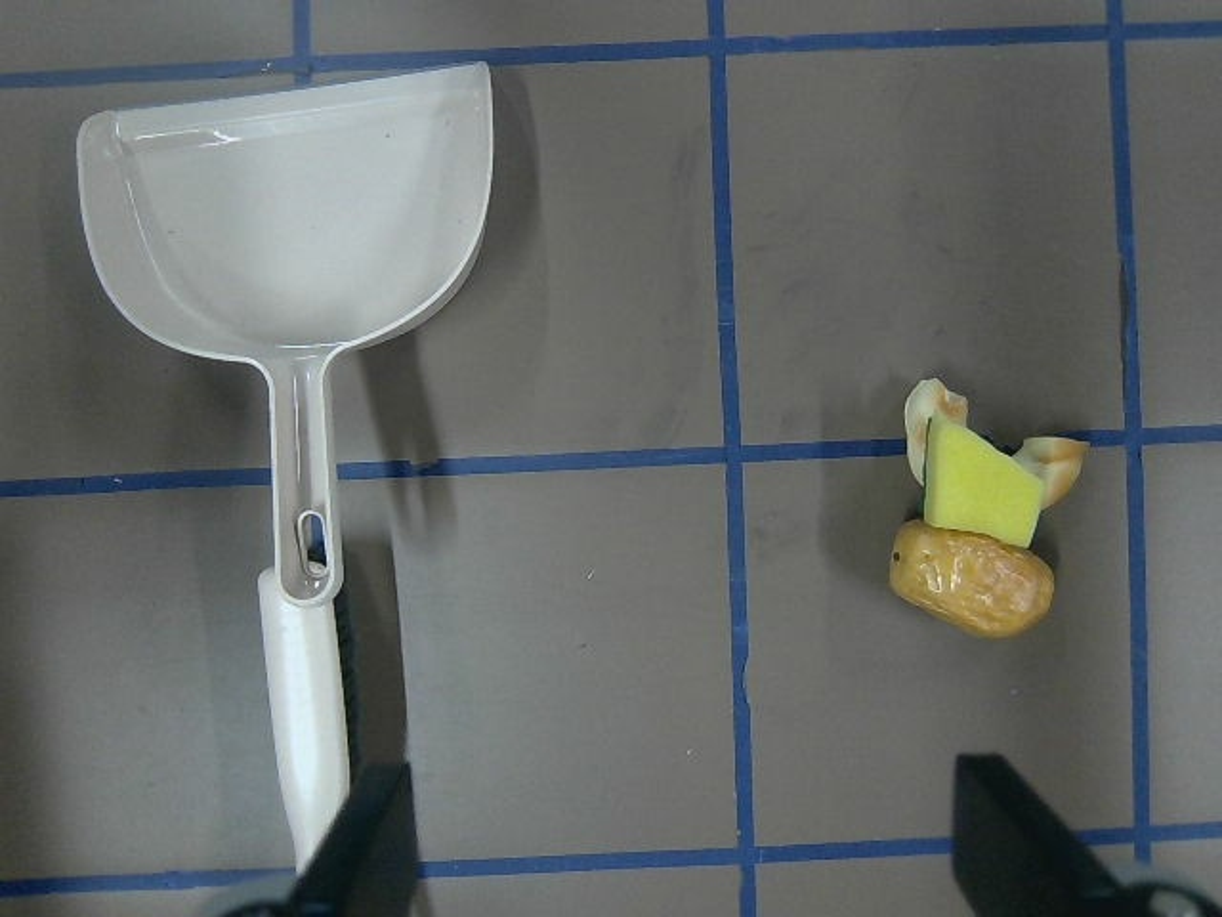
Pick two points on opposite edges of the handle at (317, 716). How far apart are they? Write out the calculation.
Physical size ~ 4.0 cm
Endpoints: (271, 722), (344, 714)
Apparent size = sqrt((344 - 271)**2 + (722 - 714)**2) = 73 px
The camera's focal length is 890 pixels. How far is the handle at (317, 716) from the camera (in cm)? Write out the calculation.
Depth = focal length * physical size / apparent size = 890 * 4.0 / 73 = 48.8 cm
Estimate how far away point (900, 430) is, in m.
0.522
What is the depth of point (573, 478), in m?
0.521
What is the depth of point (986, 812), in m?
0.133
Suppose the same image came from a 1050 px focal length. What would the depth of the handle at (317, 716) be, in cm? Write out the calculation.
Depth = focal length * physical size / apparent size = 1050 * 4.0 / 73 = 57.5 cm
